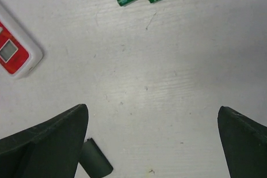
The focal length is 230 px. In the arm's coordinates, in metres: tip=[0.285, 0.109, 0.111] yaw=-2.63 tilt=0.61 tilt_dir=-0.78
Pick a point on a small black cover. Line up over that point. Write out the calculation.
Small black cover: at (95, 158)
Going straight down, the gripper lands at: (172, 70)
Error right in the image ≈ -0.101 m
Error up in the image ≈ -0.126 m
Image right, in the arm's axes = (cos(yaw), sin(yaw)) = (cos(-2.63), sin(-2.63)) = (-0.872, -0.490)
Image up, in the arm's axes = (-sin(yaw), cos(yaw)) = (0.490, -0.872)
Move = error right × image right + error up × image up = -0.101 × (-0.872, -0.490) + (-0.126) × (0.490, -0.872) = (0.026, 0.159) m
New position = tip + move = (0.285, 0.109) + (0.026, 0.159) = (0.311, 0.268) m
Length of the move = √(0.026² + 0.159²) = 0.161 m
Lined up before the move (within 0.02 m)? 0.161 ≥ 0.02, so no
